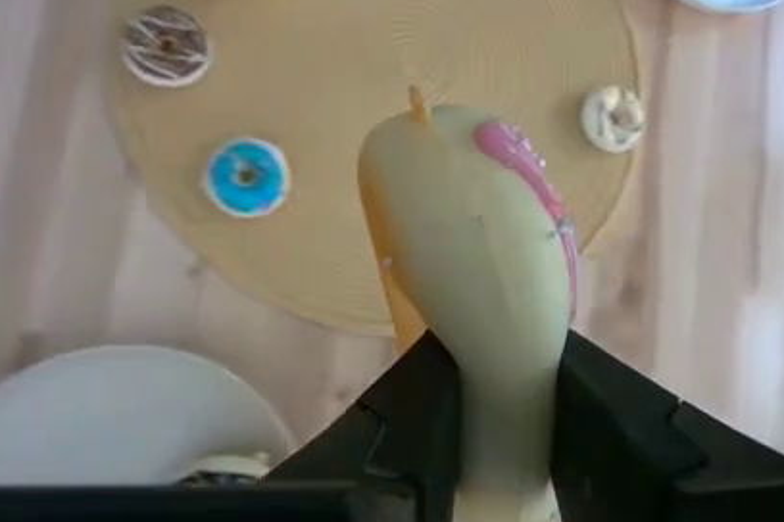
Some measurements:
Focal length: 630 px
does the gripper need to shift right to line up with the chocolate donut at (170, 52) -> nope
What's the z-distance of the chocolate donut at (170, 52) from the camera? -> 0.373 metres
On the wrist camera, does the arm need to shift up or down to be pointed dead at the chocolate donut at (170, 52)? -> up
